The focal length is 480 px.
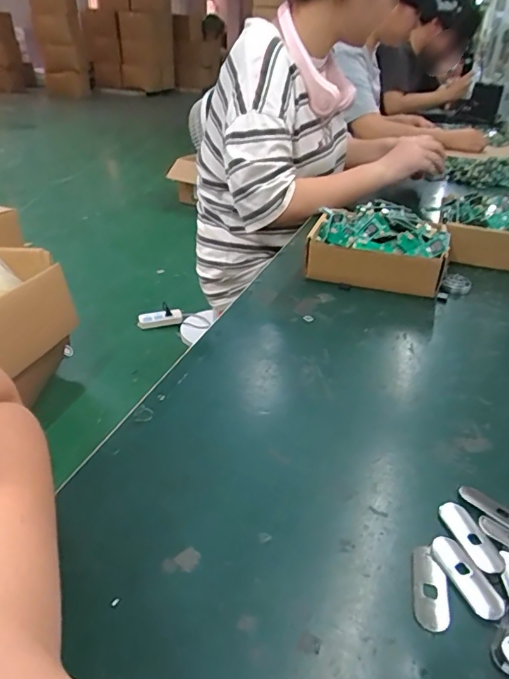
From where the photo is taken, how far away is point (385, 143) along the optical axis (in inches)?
39.69

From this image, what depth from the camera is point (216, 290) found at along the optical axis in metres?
1.034

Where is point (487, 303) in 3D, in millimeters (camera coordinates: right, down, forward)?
(278, -43, 573)

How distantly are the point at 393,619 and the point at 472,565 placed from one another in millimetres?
60

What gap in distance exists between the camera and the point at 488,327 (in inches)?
20.70

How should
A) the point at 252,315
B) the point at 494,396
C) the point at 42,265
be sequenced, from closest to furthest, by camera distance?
the point at 494,396, the point at 252,315, the point at 42,265

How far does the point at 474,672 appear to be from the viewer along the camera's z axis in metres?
0.238

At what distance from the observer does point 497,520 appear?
0.308 m

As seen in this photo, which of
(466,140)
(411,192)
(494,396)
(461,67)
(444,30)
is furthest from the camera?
(461,67)

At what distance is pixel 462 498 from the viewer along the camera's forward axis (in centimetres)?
32.4

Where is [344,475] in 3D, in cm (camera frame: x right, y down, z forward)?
(6.5, 9.8, 34.6)

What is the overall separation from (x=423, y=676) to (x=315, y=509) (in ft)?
0.350

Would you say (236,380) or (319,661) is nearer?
(319,661)

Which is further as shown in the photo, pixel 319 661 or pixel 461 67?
pixel 461 67

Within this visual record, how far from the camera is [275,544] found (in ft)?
0.975

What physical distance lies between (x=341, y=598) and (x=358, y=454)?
11.5 centimetres

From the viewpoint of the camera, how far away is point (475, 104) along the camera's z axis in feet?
5.876

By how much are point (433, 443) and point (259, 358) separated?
7.05 inches

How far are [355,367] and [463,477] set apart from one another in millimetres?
144

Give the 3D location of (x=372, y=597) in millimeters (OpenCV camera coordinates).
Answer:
(66, 144, 270)

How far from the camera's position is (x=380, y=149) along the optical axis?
102.8cm

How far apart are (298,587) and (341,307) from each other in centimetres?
33.8
